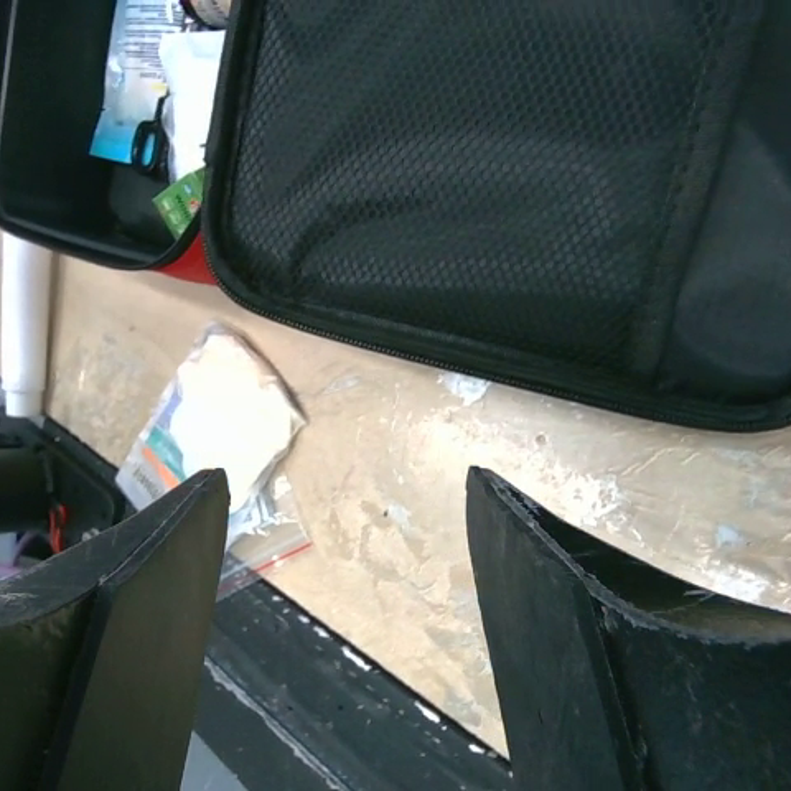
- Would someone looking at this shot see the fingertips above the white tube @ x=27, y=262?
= no
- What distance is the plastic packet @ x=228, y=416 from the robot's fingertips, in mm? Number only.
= 213
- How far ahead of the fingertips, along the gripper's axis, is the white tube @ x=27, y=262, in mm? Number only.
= 306
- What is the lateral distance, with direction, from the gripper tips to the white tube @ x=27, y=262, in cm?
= left: 23.9
